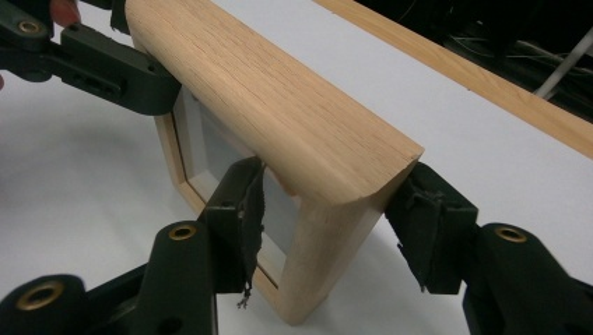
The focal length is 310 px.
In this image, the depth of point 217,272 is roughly 0.07 m.
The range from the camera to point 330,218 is 0.07 m.
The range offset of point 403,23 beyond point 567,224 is 1.12 m.
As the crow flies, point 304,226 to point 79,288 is 0.05 m.
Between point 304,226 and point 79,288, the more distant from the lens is point 304,226.
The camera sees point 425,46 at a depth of 0.41 m.
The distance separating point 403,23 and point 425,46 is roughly 1.09 m.
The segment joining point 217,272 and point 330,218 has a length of 0.03 m.
